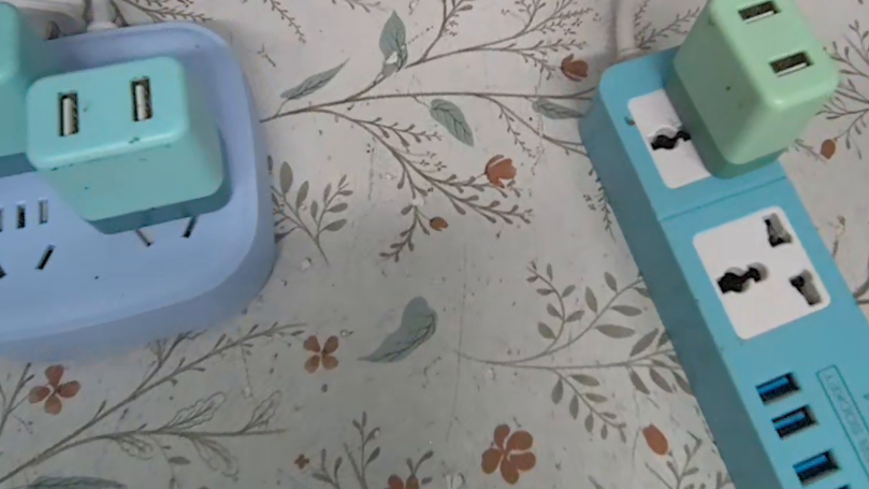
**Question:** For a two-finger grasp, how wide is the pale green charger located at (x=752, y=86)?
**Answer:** Something like 4.4 centimetres.

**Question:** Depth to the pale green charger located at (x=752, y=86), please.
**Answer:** The pale green charger located at (x=752, y=86) sits about 20.5 centimetres away.

